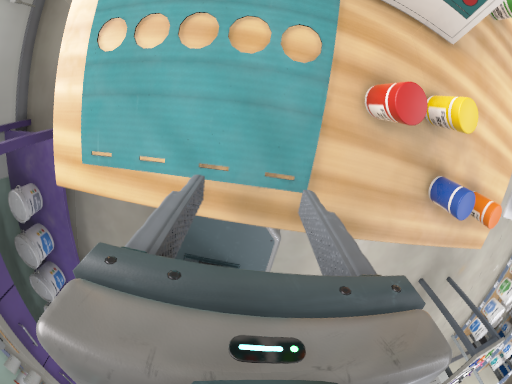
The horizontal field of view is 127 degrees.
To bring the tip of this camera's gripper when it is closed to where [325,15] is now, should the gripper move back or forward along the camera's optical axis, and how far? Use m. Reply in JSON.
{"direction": "back", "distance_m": 0.039}

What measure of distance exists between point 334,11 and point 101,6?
0.25 m

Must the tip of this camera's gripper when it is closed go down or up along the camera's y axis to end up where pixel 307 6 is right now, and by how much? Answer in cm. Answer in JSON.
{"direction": "up", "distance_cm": 17.9}

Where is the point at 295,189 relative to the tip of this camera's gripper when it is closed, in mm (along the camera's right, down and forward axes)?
(43, -5, 24)

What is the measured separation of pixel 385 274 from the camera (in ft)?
4.55

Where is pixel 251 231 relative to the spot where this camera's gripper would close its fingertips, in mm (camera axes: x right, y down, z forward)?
(-15, 158, 720)

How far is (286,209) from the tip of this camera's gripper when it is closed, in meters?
0.05

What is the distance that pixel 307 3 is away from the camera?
0.16 metres

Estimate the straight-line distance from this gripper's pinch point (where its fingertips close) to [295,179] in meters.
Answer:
0.05

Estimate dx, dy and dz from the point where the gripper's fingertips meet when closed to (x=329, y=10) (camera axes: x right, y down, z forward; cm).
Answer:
(7.4, -17.9, -4.2)

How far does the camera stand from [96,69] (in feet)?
0.59

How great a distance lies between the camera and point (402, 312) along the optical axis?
6.1 cm

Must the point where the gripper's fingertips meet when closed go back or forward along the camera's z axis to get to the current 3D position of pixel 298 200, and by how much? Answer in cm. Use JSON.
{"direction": "forward", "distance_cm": 3.1}

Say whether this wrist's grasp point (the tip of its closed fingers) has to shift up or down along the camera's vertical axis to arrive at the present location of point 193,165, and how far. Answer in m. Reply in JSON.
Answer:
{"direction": "up", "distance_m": 0.029}

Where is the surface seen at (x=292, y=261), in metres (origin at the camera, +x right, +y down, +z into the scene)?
(0.216, 0.411, 1.306)

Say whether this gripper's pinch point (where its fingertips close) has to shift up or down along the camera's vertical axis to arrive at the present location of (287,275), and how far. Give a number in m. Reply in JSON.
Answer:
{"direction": "down", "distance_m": 0.027}

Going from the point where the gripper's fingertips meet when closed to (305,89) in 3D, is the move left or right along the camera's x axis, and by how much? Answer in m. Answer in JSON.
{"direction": "right", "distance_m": 0.049}

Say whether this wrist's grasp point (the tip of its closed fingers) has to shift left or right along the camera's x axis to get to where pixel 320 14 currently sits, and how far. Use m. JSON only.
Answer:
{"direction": "right", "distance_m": 0.065}
